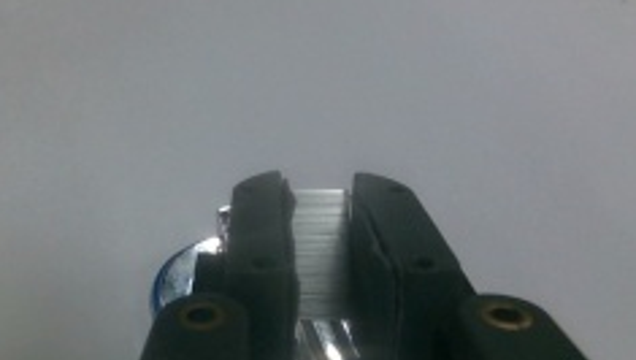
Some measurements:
Estimate, in the real 3D scene, the distance from the spot at 77,217 to the spot at 431,71. (in cm) Reply in plain English.
Answer:
The distance from the spot at 77,217 to the spot at 431,71 is 14.0 centimeters.
Estimate, in the real 3D scene, the distance from the spot at 304,14 to the spot at 447,315. (in cm) Reply in plain English.
Answer:
The distance from the spot at 304,14 to the spot at 447,315 is 18.5 centimeters.
Estimate, in the real 3D scene, the distance from the spot at 626,52 to the spot at 391,299. (in cm) Reply in plain English.
Answer:
The distance from the spot at 626,52 to the spot at 391,299 is 21.4 centimeters.
If you measured from the camera, would the spot at 25,320 or the spot at 447,315 be closer? Reply in plain English.
Answer:
Looking at the spot at 25,320 and the spot at 447,315, what sits nearer the lens is the spot at 447,315.
